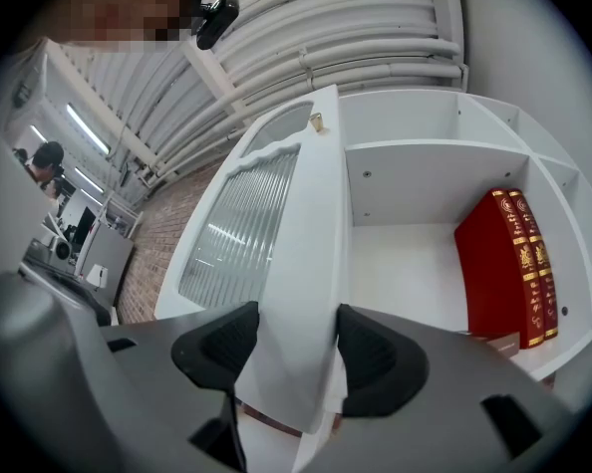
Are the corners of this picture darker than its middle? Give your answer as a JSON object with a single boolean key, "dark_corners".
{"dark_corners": true}
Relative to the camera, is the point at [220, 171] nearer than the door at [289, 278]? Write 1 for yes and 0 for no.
0
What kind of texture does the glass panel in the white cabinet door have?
Vertical ridges (fluted)
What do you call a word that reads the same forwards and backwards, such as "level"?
A palindrome
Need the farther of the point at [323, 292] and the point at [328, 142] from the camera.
The point at [328, 142]
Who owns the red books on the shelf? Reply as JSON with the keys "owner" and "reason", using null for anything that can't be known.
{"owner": null, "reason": "The photo doesn't show who the books belong to."}
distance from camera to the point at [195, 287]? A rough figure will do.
16 centimeters
